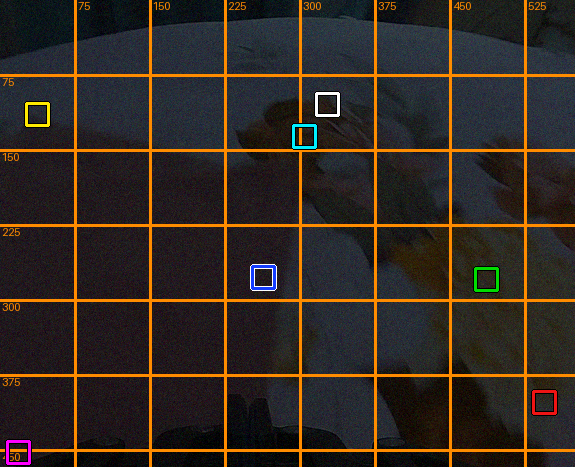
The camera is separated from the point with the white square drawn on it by 324 mm.
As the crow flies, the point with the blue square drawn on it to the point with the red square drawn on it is 141 mm.
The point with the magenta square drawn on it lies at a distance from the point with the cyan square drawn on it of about 248 mm.
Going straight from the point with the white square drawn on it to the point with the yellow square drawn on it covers 232 mm.
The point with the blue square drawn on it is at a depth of 197 mm.
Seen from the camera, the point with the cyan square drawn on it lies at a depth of 294 mm.
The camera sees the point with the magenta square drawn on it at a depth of 126 mm.
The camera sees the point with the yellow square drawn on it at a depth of 313 mm.
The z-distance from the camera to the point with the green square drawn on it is 213 mm.
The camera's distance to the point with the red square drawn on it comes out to 161 mm.
